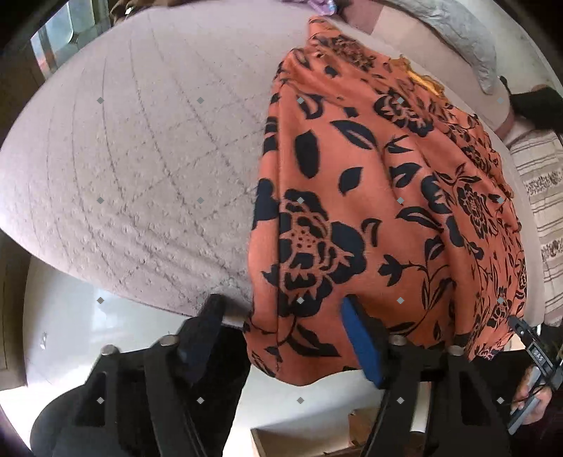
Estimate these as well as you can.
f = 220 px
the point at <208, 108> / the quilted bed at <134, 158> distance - 71 millimetres
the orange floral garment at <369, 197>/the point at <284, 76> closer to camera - the orange floral garment at <369, 197>
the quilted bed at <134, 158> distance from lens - 121 millimetres
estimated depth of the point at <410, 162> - 123 millimetres
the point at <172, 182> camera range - 124 millimetres
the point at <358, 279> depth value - 111 millimetres
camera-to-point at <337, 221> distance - 116 millimetres
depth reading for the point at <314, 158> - 123 millimetres
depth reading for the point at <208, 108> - 144 millimetres
